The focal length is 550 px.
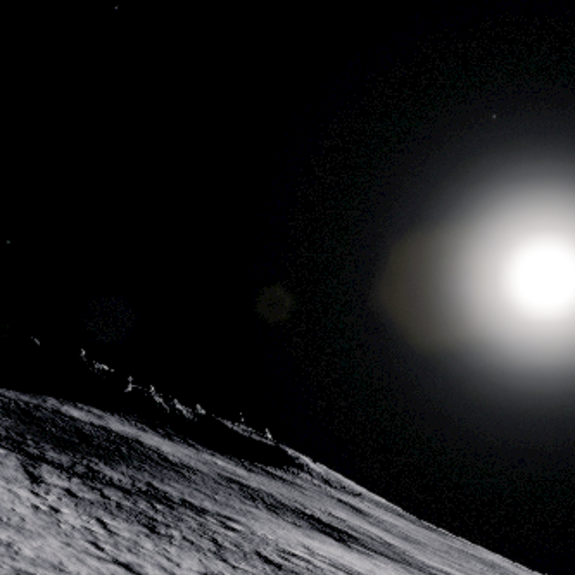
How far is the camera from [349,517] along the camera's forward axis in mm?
50626

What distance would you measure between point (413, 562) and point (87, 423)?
87.9ft

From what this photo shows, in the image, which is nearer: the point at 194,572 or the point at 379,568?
the point at 194,572

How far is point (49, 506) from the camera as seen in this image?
17.4 meters

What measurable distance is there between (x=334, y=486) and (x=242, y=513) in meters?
46.0

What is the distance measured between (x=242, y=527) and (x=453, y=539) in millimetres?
58523

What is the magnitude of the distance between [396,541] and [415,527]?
2406 centimetres

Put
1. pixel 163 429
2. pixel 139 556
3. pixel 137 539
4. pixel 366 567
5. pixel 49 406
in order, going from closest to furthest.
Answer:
pixel 139 556 → pixel 137 539 → pixel 366 567 → pixel 49 406 → pixel 163 429

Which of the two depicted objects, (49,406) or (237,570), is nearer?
(237,570)

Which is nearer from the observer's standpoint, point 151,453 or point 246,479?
point 151,453

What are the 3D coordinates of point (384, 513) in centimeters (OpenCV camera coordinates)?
(1136, 2876, 6963)

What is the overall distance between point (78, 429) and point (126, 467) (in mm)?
8524

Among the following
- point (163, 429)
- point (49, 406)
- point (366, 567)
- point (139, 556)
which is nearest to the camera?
point (139, 556)

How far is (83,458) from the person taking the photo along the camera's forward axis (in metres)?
31.5

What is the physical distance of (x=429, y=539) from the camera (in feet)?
200

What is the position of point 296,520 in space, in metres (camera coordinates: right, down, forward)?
(0.33, 16.15, 37.06)

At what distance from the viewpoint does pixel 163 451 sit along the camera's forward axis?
4421 cm

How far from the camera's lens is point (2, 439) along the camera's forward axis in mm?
29080

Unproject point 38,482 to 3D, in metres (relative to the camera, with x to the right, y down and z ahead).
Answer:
(-10.29, 8.25, 21.03)

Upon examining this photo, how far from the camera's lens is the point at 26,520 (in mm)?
14620

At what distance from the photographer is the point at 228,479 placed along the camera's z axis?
43.5m

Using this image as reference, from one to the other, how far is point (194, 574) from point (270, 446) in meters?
62.6

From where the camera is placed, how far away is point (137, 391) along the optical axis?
72.0 m
